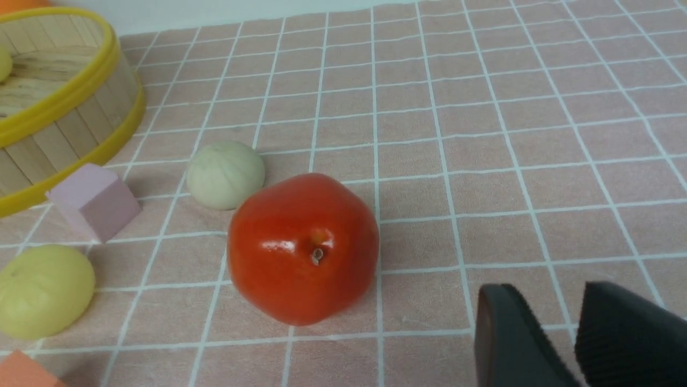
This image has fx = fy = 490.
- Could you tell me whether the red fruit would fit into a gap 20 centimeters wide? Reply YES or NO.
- YES
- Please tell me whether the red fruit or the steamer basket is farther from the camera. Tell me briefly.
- It's the steamer basket.
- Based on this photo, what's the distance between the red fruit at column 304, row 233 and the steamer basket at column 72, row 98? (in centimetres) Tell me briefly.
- Around 24.4 centimeters, point to point.
